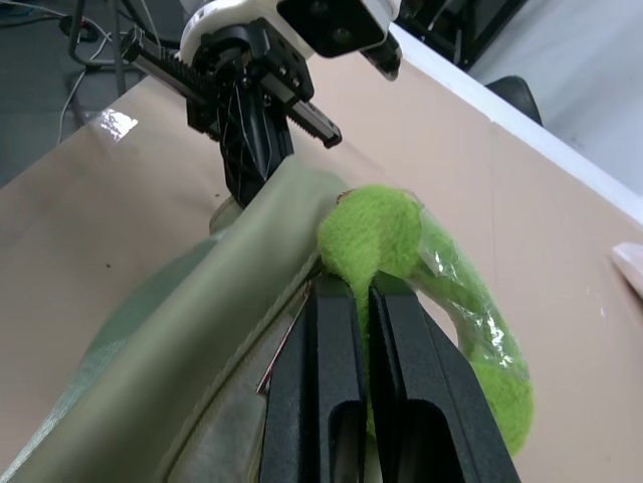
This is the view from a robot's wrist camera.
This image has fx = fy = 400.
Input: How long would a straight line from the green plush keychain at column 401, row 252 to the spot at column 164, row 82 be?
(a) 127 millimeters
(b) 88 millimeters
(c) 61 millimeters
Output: (a) 127 millimeters
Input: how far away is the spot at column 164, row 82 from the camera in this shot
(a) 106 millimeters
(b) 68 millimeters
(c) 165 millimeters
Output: (c) 165 millimeters
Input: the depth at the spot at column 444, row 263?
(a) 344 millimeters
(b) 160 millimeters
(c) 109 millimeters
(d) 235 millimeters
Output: (c) 109 millimeters
